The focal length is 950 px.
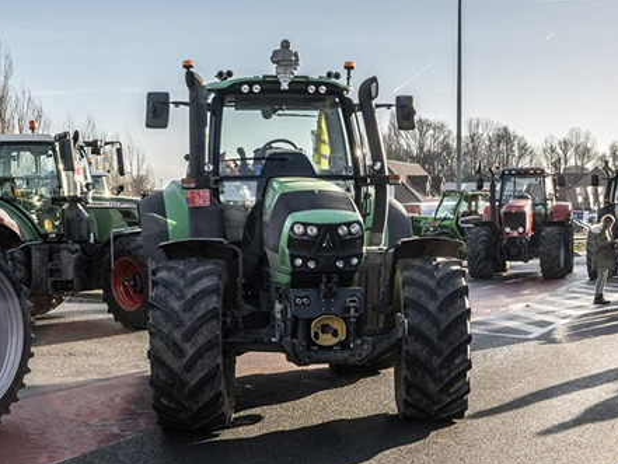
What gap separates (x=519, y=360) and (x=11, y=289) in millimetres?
5083

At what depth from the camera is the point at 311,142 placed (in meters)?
7.81

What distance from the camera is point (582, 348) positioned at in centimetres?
1053

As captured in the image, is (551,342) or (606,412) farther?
(551,342)

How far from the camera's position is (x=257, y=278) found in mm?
7398

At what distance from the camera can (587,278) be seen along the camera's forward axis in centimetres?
2113

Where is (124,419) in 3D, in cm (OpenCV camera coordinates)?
(-141, 144, 736)

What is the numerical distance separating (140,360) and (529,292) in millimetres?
9470

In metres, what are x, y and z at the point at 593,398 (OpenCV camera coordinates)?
(2.37, 1.39, 7.75)

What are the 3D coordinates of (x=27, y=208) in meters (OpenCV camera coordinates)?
(-3.72, -0.31, 12.91)

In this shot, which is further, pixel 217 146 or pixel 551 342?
pixel 551 342

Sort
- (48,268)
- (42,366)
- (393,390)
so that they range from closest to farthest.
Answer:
(393,390) < (42,366) < (48,268)

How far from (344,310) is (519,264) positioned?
1954cm

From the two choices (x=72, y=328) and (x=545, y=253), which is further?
(x=545, y=253)

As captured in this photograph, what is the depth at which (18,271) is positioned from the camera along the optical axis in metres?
8.09

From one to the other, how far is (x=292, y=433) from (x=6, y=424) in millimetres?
2252

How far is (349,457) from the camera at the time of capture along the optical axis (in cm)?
604

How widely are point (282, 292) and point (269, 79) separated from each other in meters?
1.90

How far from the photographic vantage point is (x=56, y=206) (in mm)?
13062

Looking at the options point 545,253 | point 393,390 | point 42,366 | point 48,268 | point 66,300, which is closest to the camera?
point 393,390

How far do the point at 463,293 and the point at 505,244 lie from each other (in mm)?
14369

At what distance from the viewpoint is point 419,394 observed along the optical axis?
263 inches

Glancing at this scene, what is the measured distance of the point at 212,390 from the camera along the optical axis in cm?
642
